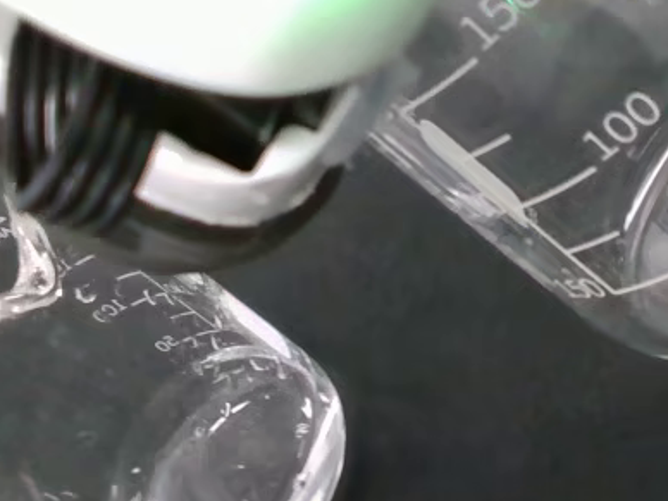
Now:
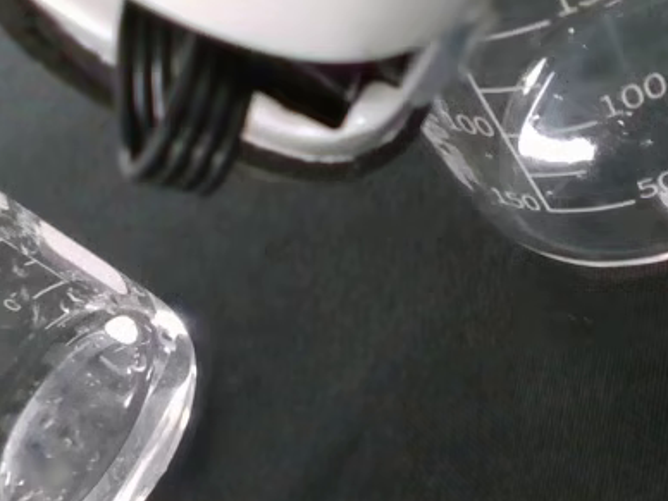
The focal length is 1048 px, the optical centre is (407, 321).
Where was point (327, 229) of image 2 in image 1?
[473, 301]
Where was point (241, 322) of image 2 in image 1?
[387, 383]
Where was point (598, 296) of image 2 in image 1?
out of view
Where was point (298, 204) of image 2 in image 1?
[439, 268]
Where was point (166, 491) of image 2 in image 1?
out of view
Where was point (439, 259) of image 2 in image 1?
[595, 350]
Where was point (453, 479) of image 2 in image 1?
out of view
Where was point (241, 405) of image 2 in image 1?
[394, 468]
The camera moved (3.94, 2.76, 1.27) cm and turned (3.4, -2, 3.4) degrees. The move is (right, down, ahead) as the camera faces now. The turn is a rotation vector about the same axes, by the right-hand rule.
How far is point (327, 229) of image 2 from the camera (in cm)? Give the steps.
Match in image 1: (473, 301)
Lens distortion: small
Without the rotation = (473, 301) rotated by (-3.4, 2, -3.4) degrees = (510, 358)
Shift in x = 510 - 327 = 183 px
Pixels from centre = 510 - 407 = 103 px
Depth = (focal length · move right - pixels from centre · move ahead) / shift = (1048 · 3.94 - 103 · 1.27) / 183 = (4129.12 - 130.81) / 183 = 3998.31 / 183 = 21.8 cm
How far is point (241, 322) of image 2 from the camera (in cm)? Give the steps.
Match in image 1: (387, 383)
Lens distortion: small
Without the rotation = (387, 383) rotated by (-3.4, 2, -3.4) degrees = (429, 446)
Shift in x = 429 - 241 = 188 px
Pixels from centre = 429 - 407 = 22 px
Depth = (focal length · move right - pixels from centre · move ahead) / shift = (1048 · 3.94 - 22 · 1.27) / 188 = (4129.12 - 27.94) / 188 = 4101.18 / 188 = 21.8 cm
